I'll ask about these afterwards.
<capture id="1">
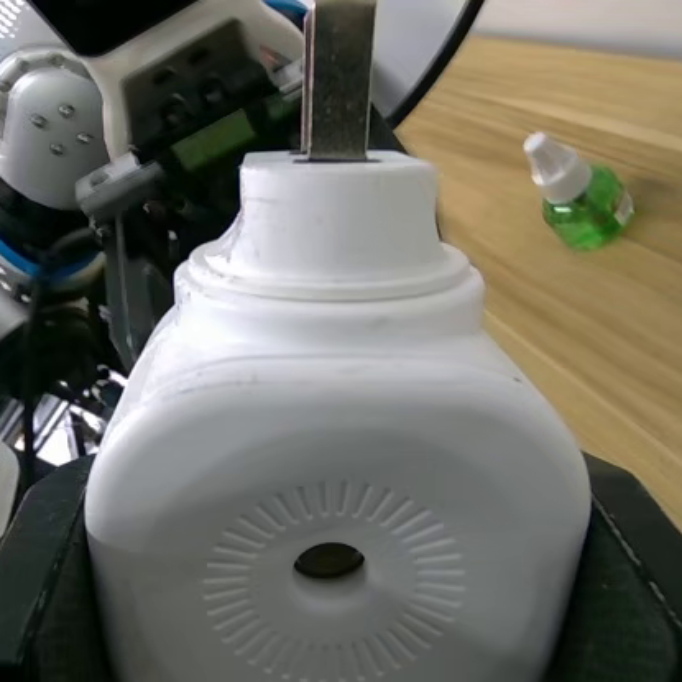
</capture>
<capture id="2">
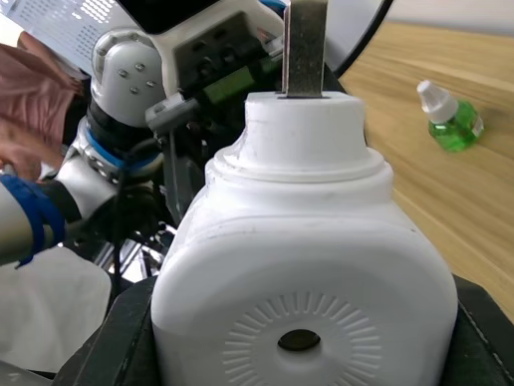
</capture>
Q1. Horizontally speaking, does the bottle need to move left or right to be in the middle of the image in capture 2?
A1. Left.

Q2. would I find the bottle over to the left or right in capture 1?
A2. Right.

